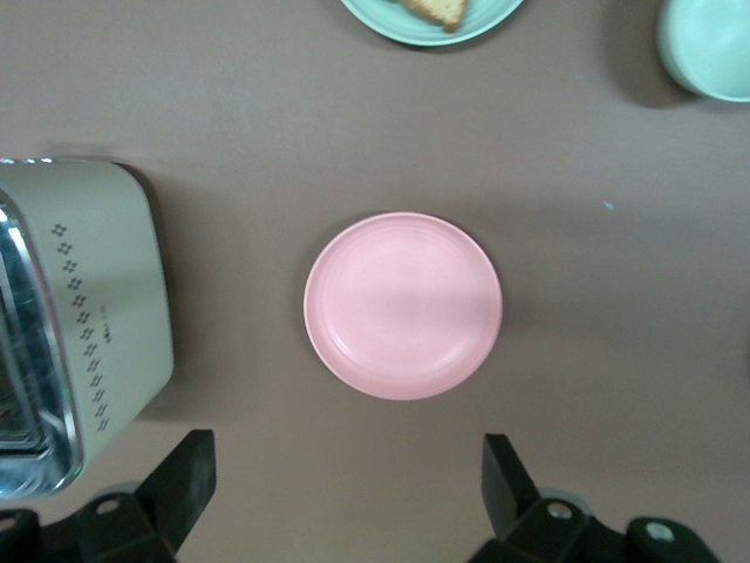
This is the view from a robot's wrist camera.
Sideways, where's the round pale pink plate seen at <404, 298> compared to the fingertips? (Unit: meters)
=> right by 0.037 m
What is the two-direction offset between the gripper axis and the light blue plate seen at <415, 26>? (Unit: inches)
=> right by 1.7 in and up by 10.6 in
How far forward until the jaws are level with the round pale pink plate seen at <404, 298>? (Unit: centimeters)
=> roughly 31.8 cm
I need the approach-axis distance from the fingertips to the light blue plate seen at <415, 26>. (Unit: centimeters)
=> roughly 25.8 cm
